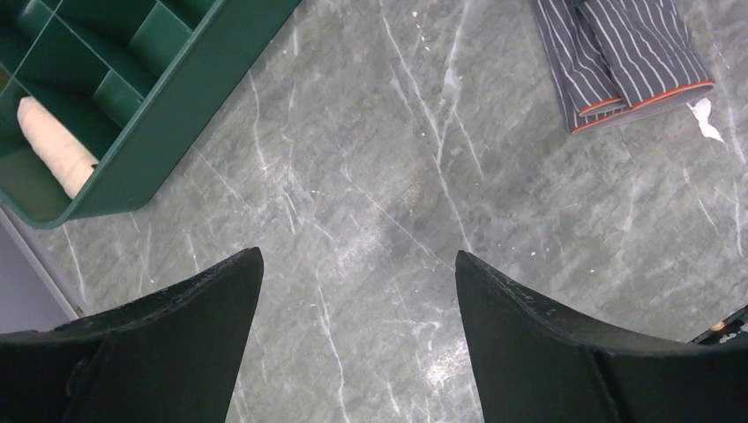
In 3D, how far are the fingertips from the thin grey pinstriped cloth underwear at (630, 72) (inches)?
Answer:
8.7 in
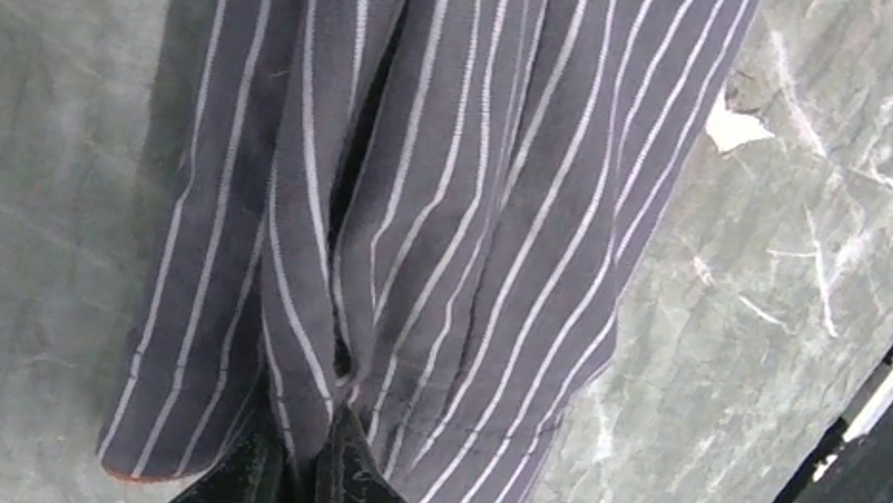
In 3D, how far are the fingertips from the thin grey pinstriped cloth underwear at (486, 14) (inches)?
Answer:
3.0 in
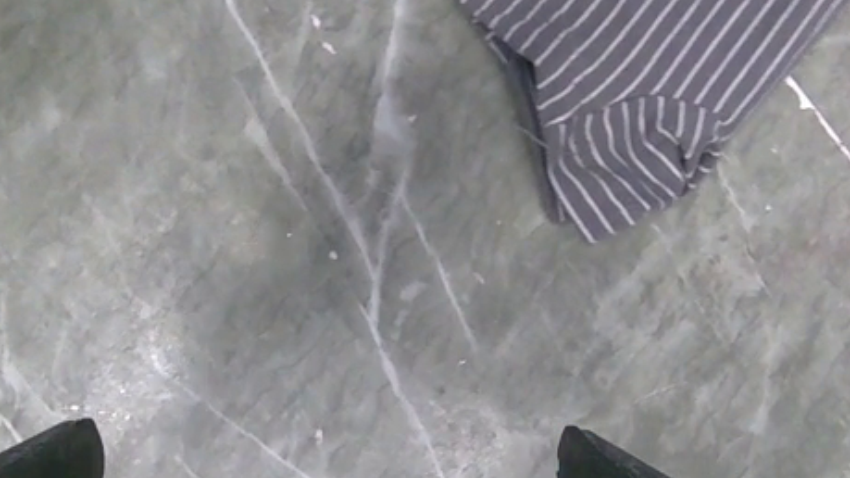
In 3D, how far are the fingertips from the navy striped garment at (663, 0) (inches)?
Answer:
8.2 in
